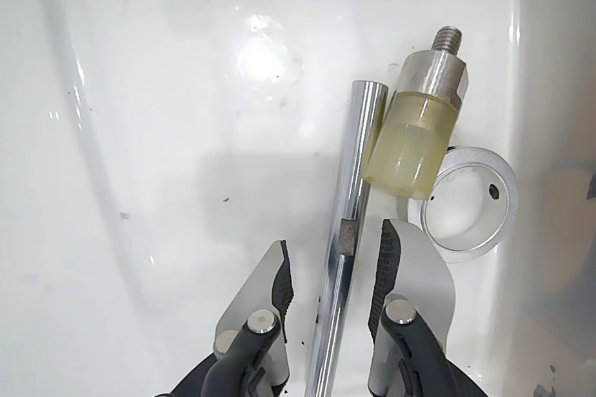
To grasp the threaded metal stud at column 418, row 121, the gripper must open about 2.5 centimeters.
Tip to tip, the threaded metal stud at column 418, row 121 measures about 6.5 centimeters.
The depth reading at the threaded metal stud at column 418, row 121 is 10.8 centimeters.
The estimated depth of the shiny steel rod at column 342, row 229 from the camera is 13.4 centimeters.
